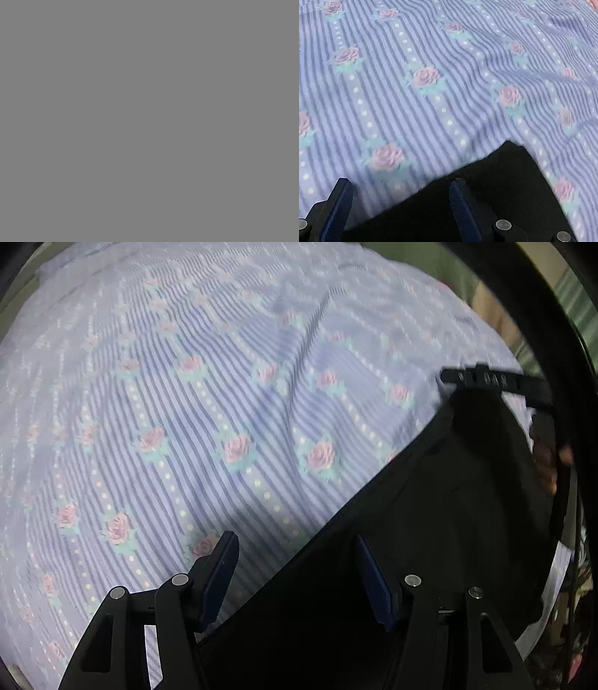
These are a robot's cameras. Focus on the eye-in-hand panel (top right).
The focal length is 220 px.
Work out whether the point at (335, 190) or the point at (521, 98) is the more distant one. The point at (521, 98).
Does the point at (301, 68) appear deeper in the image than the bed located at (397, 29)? No.
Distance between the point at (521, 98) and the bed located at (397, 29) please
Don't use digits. One hundred twenty millimetres.
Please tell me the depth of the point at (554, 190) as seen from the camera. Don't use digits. One hundred forty millimetres.
